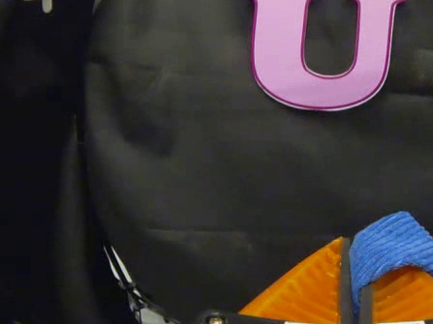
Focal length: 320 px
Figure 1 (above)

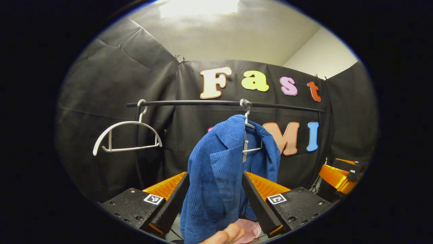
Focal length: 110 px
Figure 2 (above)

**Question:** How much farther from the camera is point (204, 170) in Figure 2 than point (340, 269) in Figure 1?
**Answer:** 6.7 centimeters

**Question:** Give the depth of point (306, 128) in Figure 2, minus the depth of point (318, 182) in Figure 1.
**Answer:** 12.2 centimeters

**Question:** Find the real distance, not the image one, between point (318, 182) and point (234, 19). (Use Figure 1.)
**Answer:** 37.4 centimeters

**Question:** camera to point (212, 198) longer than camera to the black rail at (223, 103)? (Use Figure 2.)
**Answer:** no

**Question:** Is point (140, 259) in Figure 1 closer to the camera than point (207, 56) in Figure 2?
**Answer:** yes

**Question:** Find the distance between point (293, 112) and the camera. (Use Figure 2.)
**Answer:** 69.8 centimeters

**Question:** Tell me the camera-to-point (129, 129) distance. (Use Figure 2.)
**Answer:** 41.1 centimeters

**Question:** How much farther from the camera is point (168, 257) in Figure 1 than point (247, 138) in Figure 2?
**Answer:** 30.1 centimeters

